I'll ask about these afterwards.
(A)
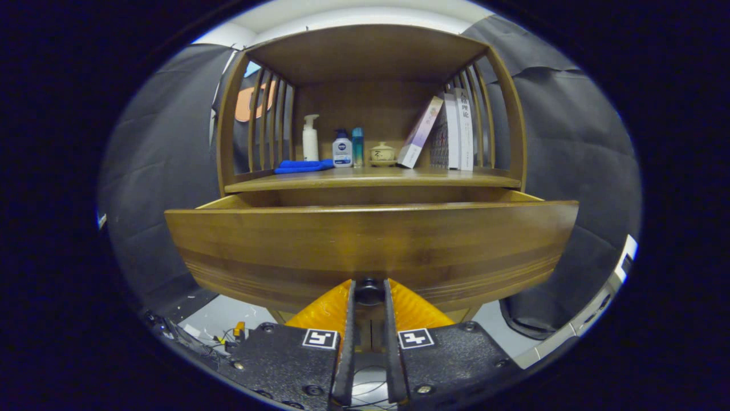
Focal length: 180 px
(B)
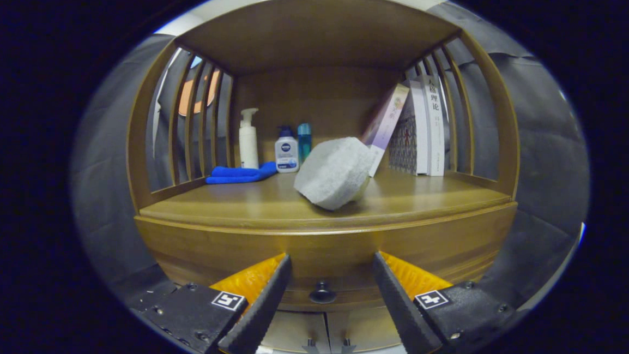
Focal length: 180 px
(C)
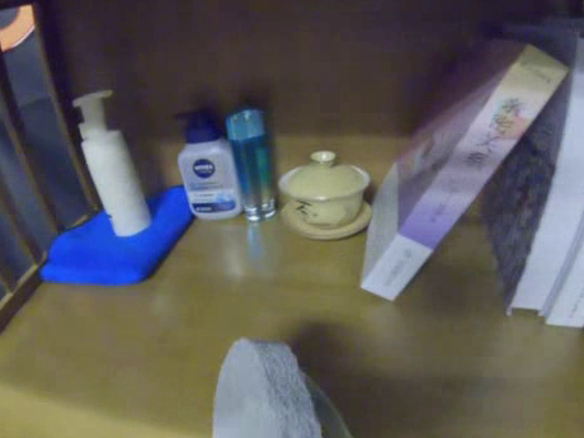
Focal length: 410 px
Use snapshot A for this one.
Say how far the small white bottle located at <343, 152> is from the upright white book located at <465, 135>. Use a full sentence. From the small white bottle located at <343, 152> to the upright white book located at <465, 135> it is 36.1 cm.
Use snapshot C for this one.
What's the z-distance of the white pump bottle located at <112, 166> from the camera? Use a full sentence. The camera is separated from the white pump bottle located at <112, 166> by 38.6 cm.
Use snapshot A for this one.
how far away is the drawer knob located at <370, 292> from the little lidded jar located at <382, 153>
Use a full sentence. The straight-line distance between the little lidded jar located at <382, 153> and the drawer knob located at <370, 292> is 45.7 cm.
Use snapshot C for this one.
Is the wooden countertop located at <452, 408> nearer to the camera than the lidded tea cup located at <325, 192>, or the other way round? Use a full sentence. The nearer to the camera, of the lidded tea cup located at <325, 192> and the wooden countertop located at <452, 408>, is the wooden countertop.
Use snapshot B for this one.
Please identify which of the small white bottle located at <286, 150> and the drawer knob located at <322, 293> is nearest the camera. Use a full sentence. Looking at the small white bottle located at <286, 150> and the drawer knob located at <322, 293>, what sits nearer the lens is the drawer knob.
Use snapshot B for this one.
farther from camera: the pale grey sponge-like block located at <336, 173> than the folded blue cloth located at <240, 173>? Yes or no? No.
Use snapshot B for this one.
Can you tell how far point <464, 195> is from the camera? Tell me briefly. The z-distance from the camera to point <464, 195> is 16.0 cm.
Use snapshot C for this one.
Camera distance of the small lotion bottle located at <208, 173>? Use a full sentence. Looking through the camera, the small lotion bottle located at <208, 173> is about 41.7 cm away.
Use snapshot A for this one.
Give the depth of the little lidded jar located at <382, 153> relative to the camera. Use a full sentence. From where the picture was taken, the little lidded jar located at <382, 153> is about 50.5 cm away.
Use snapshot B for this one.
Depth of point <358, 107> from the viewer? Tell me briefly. The camera is separated from point <358, 107> by 44.9 cm.
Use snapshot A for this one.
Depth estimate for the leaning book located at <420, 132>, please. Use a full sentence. From the lens, the leaning book located at <420, 132> is about 41.0 cm away.
